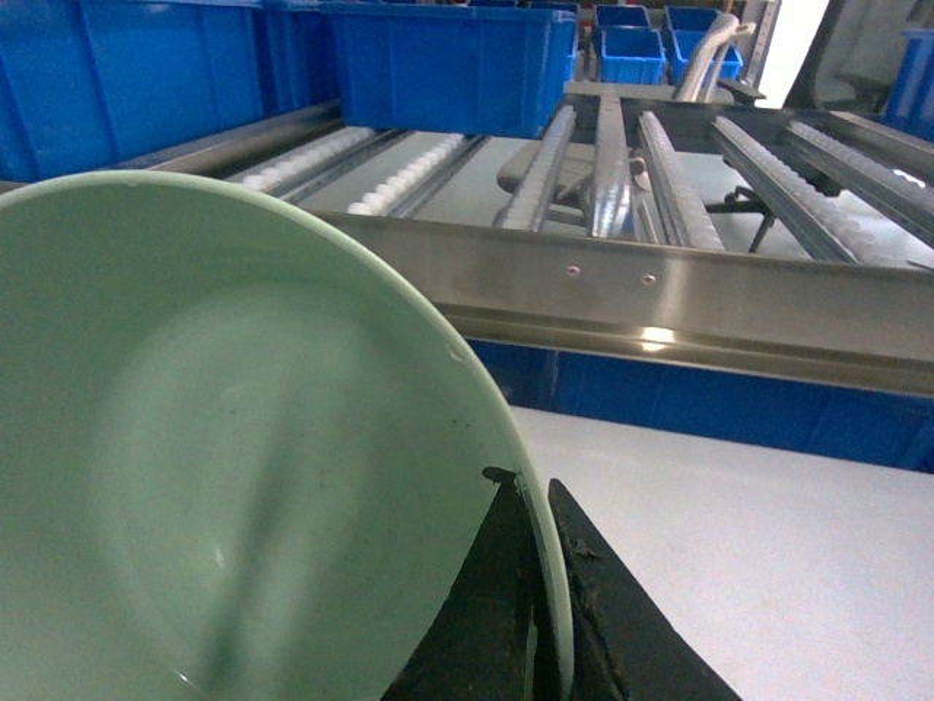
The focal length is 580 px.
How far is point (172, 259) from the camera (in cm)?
9.3
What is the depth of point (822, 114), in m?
1.21
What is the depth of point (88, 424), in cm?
12.1
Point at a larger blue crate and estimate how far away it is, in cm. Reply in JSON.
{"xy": [485, 51], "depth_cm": 84.2}
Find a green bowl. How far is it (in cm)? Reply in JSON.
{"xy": [251, 431], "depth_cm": 12.4}
